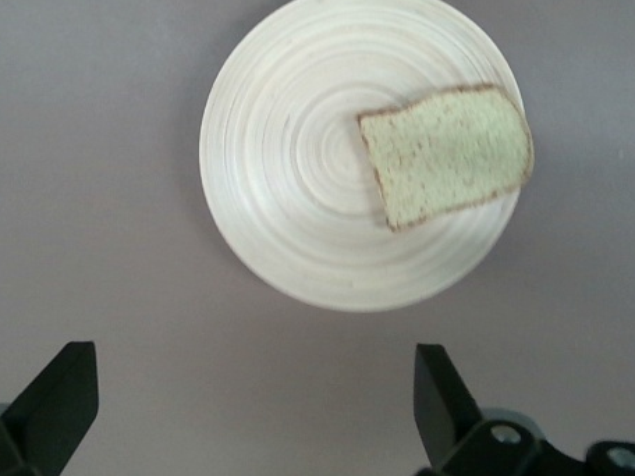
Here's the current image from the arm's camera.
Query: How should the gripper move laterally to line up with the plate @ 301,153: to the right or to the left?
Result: right
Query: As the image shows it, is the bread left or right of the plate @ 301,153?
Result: right
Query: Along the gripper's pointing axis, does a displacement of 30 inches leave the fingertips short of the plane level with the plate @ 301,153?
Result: No.
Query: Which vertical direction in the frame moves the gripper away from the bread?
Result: down
